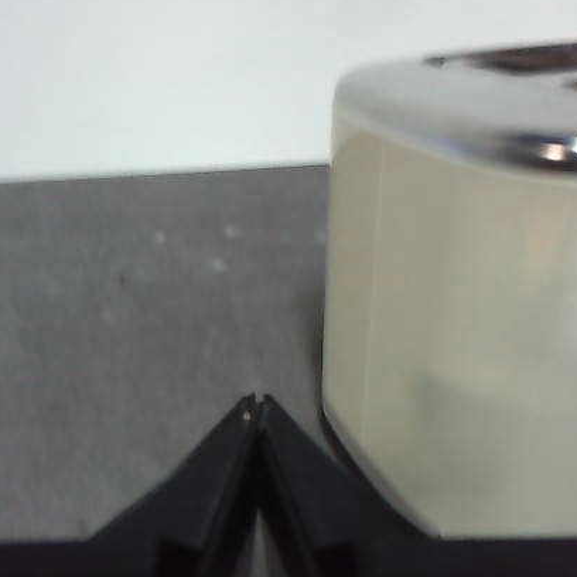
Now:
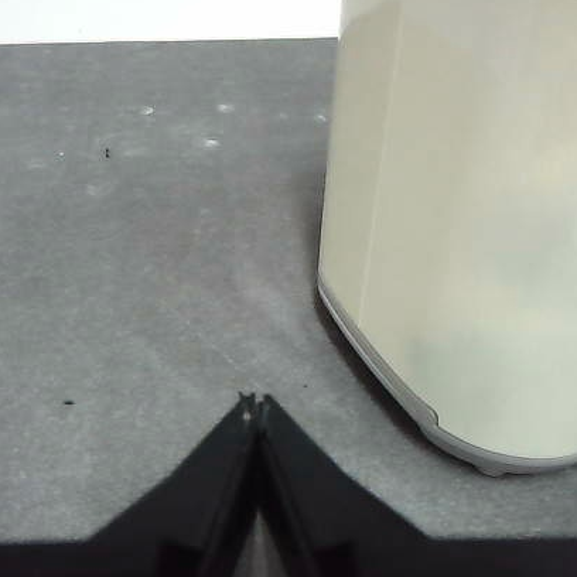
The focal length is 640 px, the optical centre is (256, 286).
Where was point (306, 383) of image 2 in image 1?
hidden
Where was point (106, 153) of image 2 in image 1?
[121, 279]
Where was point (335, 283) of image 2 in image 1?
[337, 399]
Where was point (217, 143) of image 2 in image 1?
[225, 266]
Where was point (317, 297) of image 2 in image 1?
[321, 414]
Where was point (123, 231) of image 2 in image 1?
[137, 354]
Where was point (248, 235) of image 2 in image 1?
[255, 355]
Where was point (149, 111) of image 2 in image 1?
[161, 238]
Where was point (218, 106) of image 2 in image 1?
[225, 231]
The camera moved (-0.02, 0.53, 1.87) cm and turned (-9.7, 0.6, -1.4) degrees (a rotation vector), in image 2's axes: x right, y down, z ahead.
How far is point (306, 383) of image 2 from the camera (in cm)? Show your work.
Same point in image 1: hidden, so can't triangulate
Depth by eye ≈ 27.6 cm
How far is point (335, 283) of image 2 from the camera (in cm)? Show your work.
Same point in image 1: (337, 399)
Lens distortion: small
Without the rotation = (337, 399) rotated by (9.7, -0.6, 1.4) degrees = (328, 291)
Parallax in y = 291 - 283 = 8 px, too small to triangulate
Depth by eye ≈ 27.8 cm
